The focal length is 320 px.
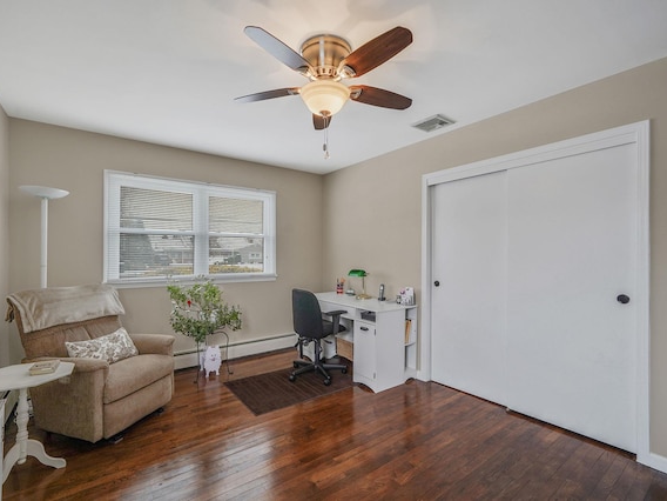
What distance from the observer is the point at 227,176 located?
13.3 feet

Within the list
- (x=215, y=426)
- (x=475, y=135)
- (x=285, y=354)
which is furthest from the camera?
(x=285, y=354)

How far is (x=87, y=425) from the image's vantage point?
210cm

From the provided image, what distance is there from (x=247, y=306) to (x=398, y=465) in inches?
106

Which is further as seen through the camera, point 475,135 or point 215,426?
point 475,135

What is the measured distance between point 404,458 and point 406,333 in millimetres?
1460

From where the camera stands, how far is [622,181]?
228 centimetres

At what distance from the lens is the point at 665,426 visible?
2079mm

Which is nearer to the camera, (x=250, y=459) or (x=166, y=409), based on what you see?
(x=250, y=459)

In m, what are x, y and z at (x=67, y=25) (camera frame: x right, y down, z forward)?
(-1.43, -1.21, 1.70)

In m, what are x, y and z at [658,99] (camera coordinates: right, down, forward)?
(2.04, -0.95, 2.13)

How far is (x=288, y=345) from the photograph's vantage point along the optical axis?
4.52m

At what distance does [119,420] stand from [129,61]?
2.42 m

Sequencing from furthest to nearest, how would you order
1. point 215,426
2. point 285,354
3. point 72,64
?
point 285,354 → point 215,426 → point 72,64

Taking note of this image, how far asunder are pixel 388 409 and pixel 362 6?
2.85m

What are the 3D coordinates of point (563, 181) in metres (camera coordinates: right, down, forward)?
(1.75, -0.53, 2.55)

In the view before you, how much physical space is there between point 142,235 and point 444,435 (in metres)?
3.44

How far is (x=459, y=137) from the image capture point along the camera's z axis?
10.5 ft

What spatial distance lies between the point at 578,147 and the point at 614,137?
21cm

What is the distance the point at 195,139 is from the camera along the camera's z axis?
3392 millimetres

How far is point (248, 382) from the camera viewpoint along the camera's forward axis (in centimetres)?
331

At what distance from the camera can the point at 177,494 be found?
1766 millimetres

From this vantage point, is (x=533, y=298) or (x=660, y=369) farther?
(x=533, y=298)
